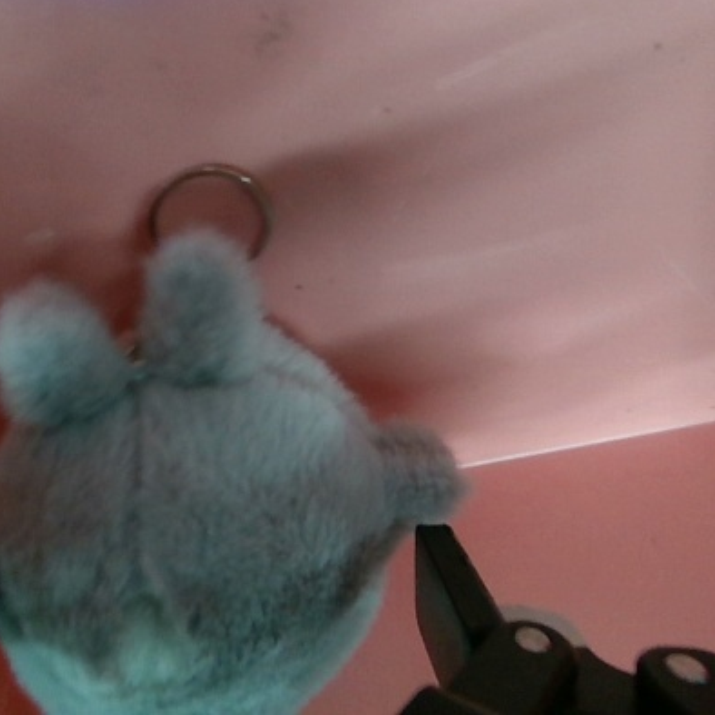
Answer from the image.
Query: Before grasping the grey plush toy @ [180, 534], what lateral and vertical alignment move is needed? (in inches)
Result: left: 0.1 inches, then up: 0.9 inches
